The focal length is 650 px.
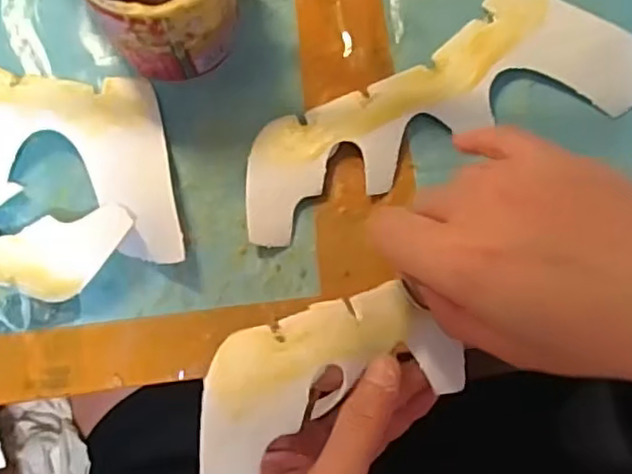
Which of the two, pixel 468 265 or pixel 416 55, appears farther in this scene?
pixel 416 55

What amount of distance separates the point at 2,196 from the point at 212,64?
11.9 centimetres

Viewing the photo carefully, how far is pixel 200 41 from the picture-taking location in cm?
30.0

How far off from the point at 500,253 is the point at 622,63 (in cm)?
18.5

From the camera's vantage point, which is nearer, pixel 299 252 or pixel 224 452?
pixel 224 452

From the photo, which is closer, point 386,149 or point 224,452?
point 224,452

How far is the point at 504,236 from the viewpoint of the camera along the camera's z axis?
0.682ft

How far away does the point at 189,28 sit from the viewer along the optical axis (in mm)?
286

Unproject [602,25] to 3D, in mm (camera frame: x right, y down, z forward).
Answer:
(146, -107, 329)

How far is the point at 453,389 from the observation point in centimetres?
29.0

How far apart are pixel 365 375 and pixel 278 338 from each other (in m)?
0.041

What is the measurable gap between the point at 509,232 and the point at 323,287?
13.3cm

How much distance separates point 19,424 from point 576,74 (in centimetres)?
43.4

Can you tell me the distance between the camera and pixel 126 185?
0.314m

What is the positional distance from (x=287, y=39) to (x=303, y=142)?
57mm

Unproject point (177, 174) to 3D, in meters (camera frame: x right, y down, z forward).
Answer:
(-0.068, -0.031, 0.330)

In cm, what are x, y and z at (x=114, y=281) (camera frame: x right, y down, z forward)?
(-9.8, 2.2, 32.4)

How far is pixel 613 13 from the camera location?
34.4 centimetres

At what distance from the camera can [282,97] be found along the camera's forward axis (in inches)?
13.35

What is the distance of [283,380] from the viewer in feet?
0.793

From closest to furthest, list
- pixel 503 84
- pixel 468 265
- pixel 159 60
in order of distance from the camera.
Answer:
pixel 468 265 < pixel 159 60 < pixel 503 84

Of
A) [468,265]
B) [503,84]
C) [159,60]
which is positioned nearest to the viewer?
[468,265]

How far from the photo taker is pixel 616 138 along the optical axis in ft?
1.114
